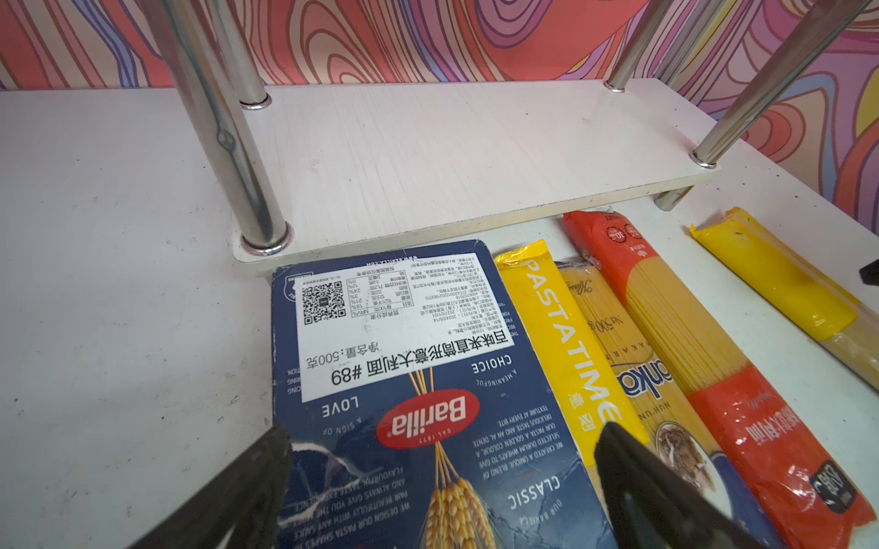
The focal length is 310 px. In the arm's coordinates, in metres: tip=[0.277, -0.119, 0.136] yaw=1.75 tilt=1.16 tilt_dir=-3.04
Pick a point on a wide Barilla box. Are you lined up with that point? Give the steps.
Wide Barilla box: pixel (416, 408)
Going straight down, the gripper lands at: (420, 471)
Offset right in the picture ~ -0.003 m
Offset up in the picture ~ 0.025 m
Picture right, in the arm's axes = (cos(yaw), sin(yaw)) = (cos(1.75), sin(1.75)) = (-0.178, 0.984)
Picture up, in the arm's axes = (-sin(yaw), cos(yaw)) = (-0.984, -0.178)
Move = offset right * picture right + offset up * picture up = -0.003 * (-0.178, 0.984) + 0.025 * (-0.984, -0.178) = (-0.024, -0.007) m
New position = tip + move = (0.277, -0.119) + (-0.024, -0.007) = (0.253, -0.126) m
Distance to move = sqrt((-0.024)**2 + (-0.007)**2) = 0.025 m
Lined up (within 0.02 m)? 0.025 >= 0.02, so no
